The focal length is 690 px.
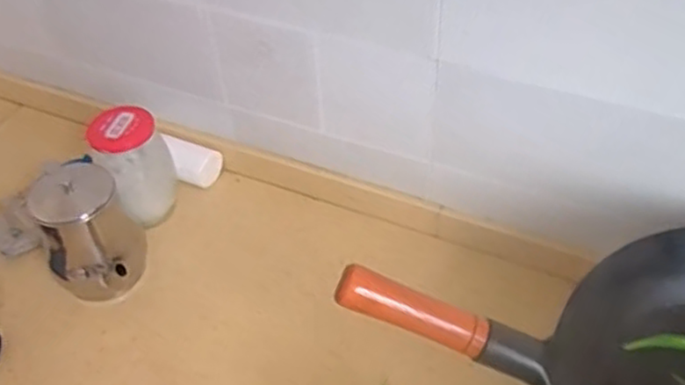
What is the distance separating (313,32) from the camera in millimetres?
831

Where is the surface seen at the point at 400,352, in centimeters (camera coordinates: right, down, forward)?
(6.9, 19.3, 83.4)

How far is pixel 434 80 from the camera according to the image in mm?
792

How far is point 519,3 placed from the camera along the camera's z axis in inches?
27.37

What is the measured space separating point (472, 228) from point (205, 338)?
0.373 metres

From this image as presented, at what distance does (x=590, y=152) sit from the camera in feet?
2.528

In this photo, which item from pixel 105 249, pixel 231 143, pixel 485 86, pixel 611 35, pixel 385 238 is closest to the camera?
pixel 611 35

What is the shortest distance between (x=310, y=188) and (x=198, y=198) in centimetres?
16.8

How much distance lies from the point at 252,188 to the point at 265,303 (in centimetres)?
21.5

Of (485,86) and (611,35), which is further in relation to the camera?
(485,86)

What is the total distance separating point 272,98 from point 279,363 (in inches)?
13.99

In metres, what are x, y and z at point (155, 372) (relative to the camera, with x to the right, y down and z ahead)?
(-0.222, 0.214, 0.826)

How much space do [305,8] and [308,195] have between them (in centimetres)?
31.2

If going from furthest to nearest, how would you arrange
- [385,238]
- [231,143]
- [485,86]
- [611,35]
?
[231,143] > [385,238] > [485,86] > [611,35]

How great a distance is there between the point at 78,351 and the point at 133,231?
16.0 cm

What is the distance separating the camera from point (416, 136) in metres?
0.871

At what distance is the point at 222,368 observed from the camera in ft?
2.730

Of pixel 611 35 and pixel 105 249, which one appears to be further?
pixel 105 249

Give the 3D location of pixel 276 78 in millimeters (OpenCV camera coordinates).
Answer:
(-88, -151, 921)

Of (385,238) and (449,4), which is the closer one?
(449,4)

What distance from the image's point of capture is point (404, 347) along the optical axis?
2.758ft

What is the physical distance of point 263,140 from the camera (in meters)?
1.018

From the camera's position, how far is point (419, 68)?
0.790 metres
